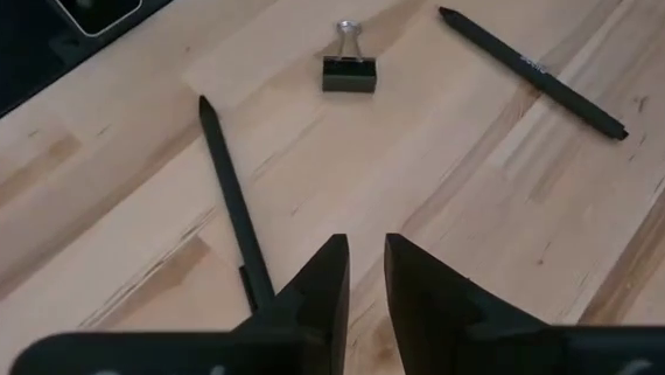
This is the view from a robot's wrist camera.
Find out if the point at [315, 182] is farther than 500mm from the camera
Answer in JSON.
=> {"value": false}
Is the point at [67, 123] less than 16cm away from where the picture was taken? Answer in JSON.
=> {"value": false}
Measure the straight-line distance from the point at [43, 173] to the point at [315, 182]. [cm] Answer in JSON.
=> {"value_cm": 15.3}
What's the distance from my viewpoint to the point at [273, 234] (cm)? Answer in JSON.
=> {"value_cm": 20.4}
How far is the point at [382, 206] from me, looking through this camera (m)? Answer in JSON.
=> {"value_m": 0.211}
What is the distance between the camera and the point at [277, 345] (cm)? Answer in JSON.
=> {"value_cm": 3.5}
